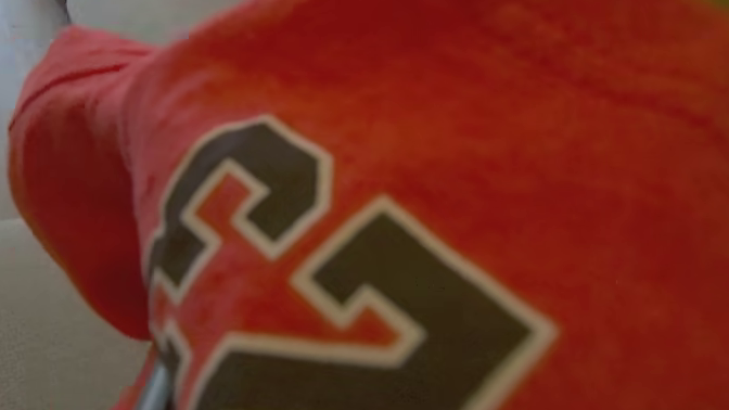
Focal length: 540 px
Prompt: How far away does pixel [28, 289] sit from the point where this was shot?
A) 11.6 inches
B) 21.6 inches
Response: A)

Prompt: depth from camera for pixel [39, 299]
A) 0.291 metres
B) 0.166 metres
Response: A)

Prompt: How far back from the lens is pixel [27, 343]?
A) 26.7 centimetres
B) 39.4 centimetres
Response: A)

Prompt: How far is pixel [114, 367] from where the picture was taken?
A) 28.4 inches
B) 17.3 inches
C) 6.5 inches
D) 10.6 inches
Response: D)

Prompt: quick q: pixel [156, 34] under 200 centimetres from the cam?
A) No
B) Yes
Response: B)

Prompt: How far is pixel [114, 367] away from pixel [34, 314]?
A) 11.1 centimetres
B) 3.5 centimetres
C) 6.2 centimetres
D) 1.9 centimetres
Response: C)

